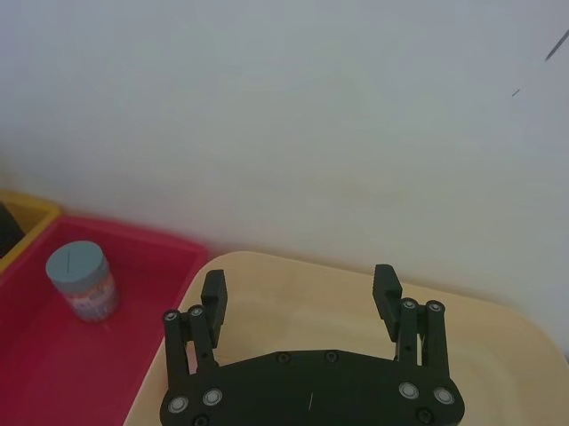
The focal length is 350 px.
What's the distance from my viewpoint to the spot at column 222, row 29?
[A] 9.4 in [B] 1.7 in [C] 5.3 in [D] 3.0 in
A

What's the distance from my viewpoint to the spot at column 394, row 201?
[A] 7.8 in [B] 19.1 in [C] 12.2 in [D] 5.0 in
C

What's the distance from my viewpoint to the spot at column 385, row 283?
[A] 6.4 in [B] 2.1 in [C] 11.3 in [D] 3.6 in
A

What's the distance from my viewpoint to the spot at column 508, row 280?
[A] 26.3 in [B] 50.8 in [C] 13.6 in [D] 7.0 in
C

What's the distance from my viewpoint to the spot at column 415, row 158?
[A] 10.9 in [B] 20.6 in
A

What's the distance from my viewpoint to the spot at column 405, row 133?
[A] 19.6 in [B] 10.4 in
B

